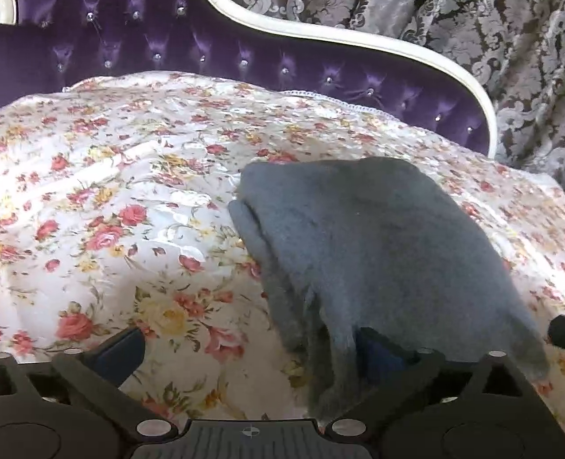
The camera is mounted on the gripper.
1. Depth of pixel x=350, y=259 from the viewer? Round it. Tell me briefly.
Looking through the camera, pixel x=350, y=259 is about 7 inches away.
2. Compute the depth of pixel x=464, y=297 in camera coordinates. Round it. Tell me briefly.
The estimated depth of pixel x=464, y=297 from the camera is 7 inches.
3. Which is farther away in this picture, pixel x=479, y=321 or pixel x=431, y=241? Tell me briefly.
Between pixel x=431, y=241 and pixel x=479, y=321, the one that lies farther from the camera is pixel x=431, y=241.
4. Distance from camera: which is greater, pixel x=7, y=262 or pixel x=455, y=372? Tell me briefly.
Given pixel x=7, y=262 and pixel x=455, y=372, the farther one from the lens is pixel x=7, y=262.
5. How far does pixel x=421, y=367 lie from the point of view of this shot? Round it. Tell me briefly.
Measured from the camera, pixel x=421, y=367 is 3 inches away.
